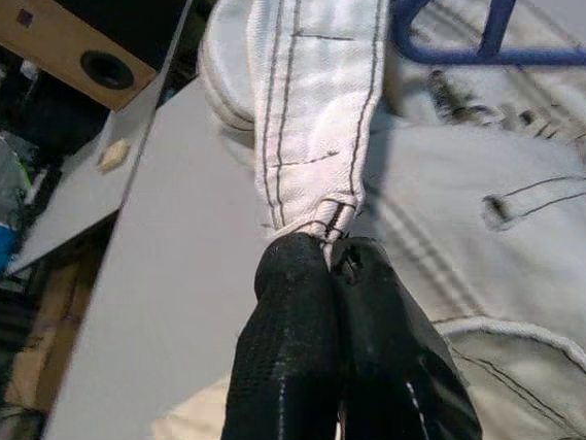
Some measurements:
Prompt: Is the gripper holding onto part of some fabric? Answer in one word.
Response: Yes

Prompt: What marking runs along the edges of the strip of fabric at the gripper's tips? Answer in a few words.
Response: Dark lines of stitching

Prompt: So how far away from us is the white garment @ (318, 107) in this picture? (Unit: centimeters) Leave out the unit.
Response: 12.0

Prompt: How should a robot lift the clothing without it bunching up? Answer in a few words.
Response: Grip an edge and lift slowly

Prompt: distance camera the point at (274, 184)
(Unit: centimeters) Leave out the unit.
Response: 11.6

